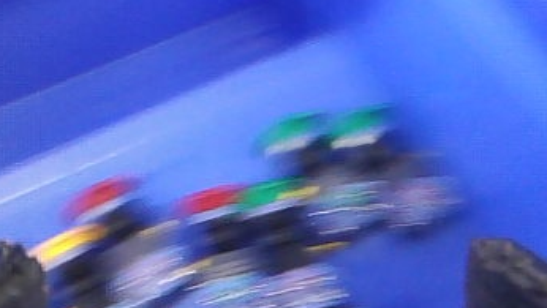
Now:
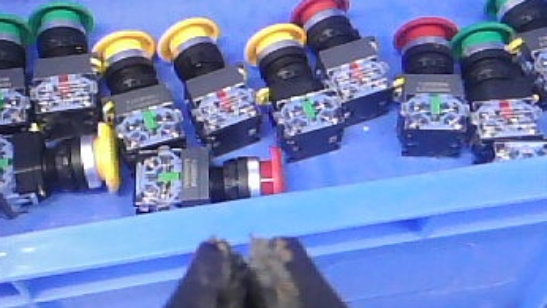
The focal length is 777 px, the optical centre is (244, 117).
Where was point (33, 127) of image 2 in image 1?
out of view
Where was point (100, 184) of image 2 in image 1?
out of view
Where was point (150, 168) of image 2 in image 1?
out of view
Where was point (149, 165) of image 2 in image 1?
out of view
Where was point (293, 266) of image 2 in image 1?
on the gripper
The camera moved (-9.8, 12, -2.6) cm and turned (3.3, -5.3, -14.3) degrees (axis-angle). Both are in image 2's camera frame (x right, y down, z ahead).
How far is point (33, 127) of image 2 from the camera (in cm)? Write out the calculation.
Same point in image 1: out of view, so can't triangulate
Depth ~ 41.9 cm
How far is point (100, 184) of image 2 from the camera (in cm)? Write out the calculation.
Same point in image 1: out of view, so can't triangulate
Depth ~ 40.9 cm
